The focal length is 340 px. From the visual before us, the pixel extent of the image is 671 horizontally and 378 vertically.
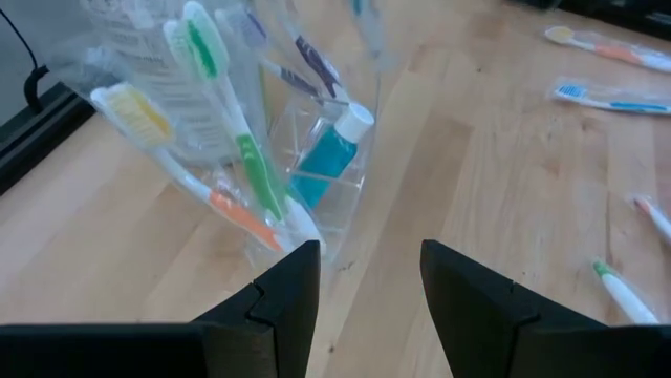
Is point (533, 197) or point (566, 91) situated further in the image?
point (566, 91)

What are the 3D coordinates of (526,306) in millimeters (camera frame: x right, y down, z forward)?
(35, 21, 63)

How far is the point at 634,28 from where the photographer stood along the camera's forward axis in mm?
465

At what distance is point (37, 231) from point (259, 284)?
0.296 meters

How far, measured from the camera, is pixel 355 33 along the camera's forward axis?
420mm

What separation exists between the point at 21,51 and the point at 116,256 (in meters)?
1.891

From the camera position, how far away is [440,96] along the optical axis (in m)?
0.376

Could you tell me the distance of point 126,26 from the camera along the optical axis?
184mm

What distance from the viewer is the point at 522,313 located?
0.061m

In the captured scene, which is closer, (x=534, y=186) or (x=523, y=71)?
(x=534, y=186)

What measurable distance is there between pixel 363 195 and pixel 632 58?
420mm

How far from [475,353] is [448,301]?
0.015m

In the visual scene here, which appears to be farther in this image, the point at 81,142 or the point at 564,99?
the point at 564,99

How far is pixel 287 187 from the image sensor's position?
225 millimetres

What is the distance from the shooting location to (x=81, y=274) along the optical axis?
0.834ft

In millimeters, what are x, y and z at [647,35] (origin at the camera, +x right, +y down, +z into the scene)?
(427, -217, 465)

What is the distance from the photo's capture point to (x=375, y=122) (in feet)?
1.148
